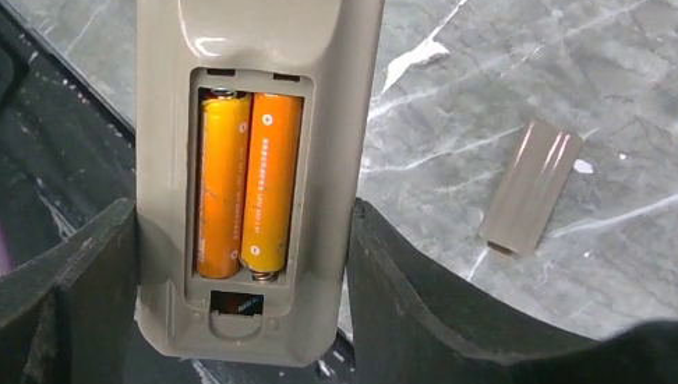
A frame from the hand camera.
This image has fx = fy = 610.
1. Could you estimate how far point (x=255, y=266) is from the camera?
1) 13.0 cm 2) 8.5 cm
1
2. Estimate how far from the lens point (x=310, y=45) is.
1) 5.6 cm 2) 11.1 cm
2
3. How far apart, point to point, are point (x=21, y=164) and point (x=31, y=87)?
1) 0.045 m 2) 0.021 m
1
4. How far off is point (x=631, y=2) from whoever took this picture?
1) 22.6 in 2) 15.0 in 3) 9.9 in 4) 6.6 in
3
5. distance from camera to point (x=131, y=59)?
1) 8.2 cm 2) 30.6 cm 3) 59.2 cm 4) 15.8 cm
2
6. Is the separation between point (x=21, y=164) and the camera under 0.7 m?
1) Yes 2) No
1
